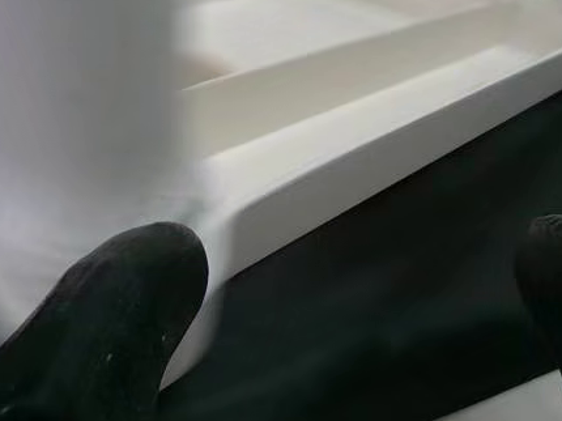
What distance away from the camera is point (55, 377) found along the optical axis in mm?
59

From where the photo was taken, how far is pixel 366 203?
19.3 cm

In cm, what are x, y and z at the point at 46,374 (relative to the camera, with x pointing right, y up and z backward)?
(-2.5, -1.8, -5.9)

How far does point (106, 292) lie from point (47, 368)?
14 millimetres

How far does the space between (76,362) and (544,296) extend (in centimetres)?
7.4

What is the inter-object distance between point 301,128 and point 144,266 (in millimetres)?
133

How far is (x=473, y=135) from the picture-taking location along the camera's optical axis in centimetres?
22.5

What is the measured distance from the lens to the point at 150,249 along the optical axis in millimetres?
87

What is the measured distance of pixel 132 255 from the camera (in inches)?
3.25

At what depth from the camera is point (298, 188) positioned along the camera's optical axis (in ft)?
0.499

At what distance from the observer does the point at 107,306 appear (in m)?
0.069

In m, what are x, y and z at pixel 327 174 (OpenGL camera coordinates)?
(0.015, 0.011, -0.163)

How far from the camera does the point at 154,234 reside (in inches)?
3.57

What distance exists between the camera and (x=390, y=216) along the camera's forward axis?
0.623 ft

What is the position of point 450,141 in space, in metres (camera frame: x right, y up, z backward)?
(0.069, 0.028, -0.213)
